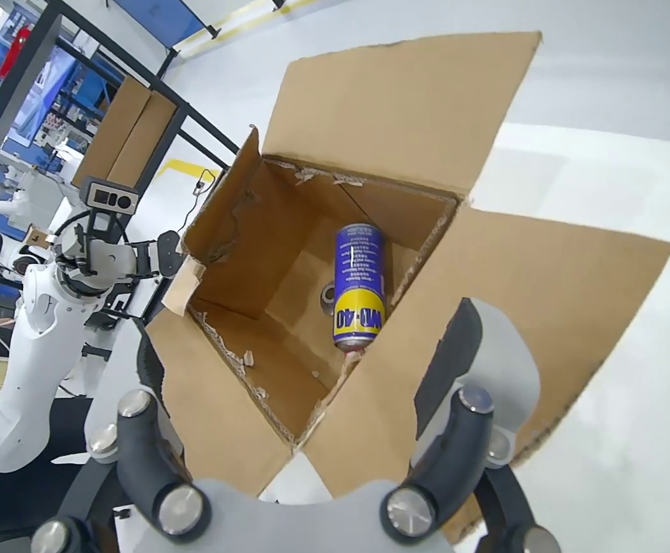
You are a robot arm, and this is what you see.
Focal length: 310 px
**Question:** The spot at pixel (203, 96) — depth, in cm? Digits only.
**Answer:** 238.3

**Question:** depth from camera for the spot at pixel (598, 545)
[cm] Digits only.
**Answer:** 24.0

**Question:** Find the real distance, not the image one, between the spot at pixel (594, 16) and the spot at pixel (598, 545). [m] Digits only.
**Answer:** 1.452

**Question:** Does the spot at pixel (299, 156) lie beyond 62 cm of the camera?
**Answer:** Nope

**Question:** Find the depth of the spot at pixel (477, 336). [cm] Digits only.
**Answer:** 8.5

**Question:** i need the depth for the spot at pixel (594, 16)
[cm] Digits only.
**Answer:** 98.4

